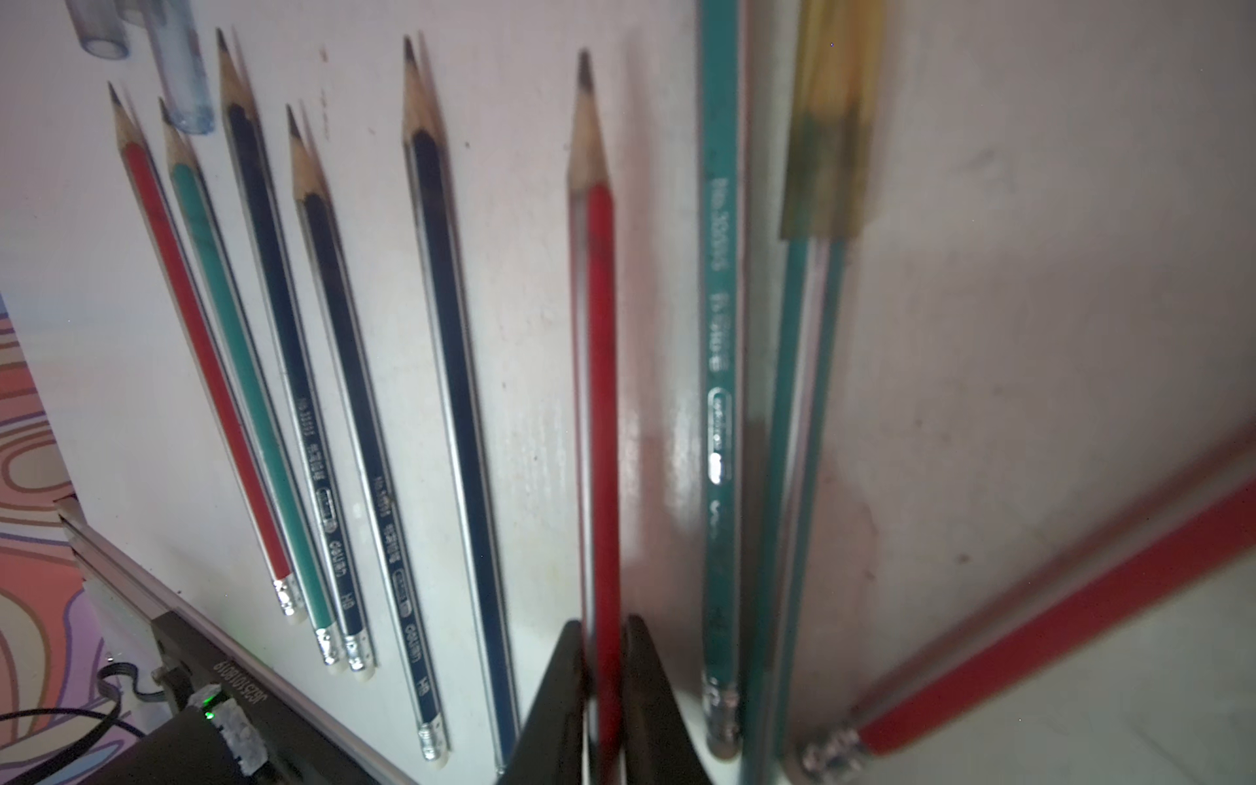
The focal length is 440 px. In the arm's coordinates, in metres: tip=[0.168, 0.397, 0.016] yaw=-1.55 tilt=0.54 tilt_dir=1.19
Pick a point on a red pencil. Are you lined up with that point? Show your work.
Red pencil: at (137, 161)
Spot straight below the gripper: (621, 627)
Error right in the image ≈ -0.183 m
Error up in the image ≈ 0.106 m
Image right, in the arm's axes = (cos(yaw), sin(yaw)) = (cos(-1.55), sin(-1.55)) = (0.021, -1.000)
Image up, in the arm's axes = (-sin(yaw), cos(yaw)) = (1.000, 0.021)
Move = error right × image right + error up × image up = -0.183 × (0.021, -1.000) + 0.106 × (1.000, 0.021) = (0.102, 0.185) m
Target = tip + move = (0.168, 0.397) + (0.102, 0.185) = (0.270, 0.582) m
Length of the move = √(0.102² + 0.185²) = 0.211 m
Lined up (within 0.02 m)? 0.211 ≥ 0.02, so no
